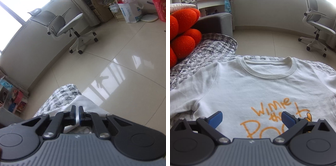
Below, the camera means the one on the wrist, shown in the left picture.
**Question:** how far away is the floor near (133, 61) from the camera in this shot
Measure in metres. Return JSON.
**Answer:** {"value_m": 0.696}

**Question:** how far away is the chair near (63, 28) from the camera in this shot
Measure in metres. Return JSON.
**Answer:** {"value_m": 1.165}

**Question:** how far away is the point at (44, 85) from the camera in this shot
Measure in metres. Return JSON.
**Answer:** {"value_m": 1.567}

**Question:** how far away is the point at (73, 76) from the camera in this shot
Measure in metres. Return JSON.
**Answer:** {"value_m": 1.135}

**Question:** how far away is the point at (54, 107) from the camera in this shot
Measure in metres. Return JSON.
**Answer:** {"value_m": 0.264}

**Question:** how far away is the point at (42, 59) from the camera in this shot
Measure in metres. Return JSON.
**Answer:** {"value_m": 1.801}

